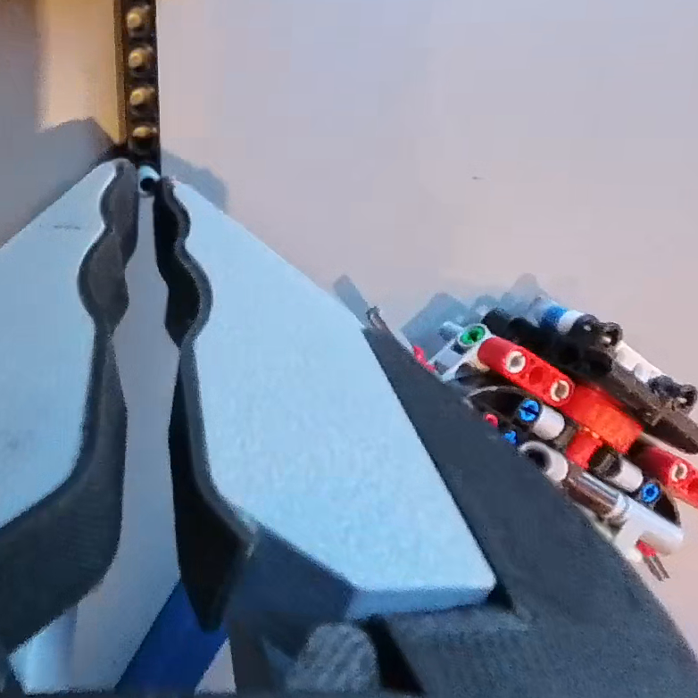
How far off is the spot at (502, 351) from whoever took this picture? Round it. -> Depth: 0.18 m.
How far off is the spot at (201, 145) from whoever took this picture? Round it. -> Depth: 0.16 m.
How far off is the spot at (585, 546) from whoever took this picture? Round it. -> Depth: 0.08 m.
How far off is the spot at (25, 457) from whoever took this picture? Round it. -> Depth: 0.07 m.
How far are the spot at (502, 351) and the spot at (585, 546) from each other? Round it. -> They're about 0.10 m apart.
